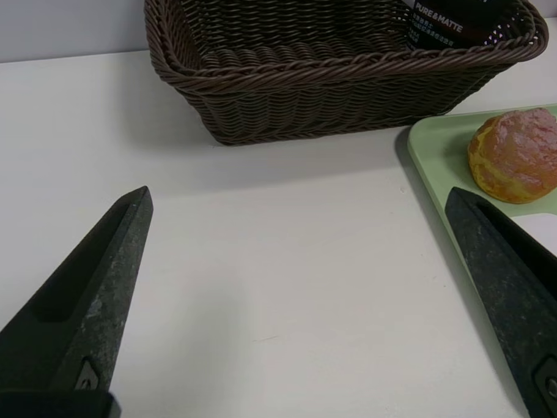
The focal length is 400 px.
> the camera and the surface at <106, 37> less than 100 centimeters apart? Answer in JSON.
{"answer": true}
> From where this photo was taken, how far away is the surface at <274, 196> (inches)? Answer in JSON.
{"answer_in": 12.7}
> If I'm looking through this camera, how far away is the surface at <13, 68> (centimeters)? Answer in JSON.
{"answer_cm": 40.9}
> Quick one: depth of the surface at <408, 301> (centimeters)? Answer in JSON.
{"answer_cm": 27.6}
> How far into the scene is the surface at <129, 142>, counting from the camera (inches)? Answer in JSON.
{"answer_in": 13.9}
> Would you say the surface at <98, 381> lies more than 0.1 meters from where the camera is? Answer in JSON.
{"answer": false}
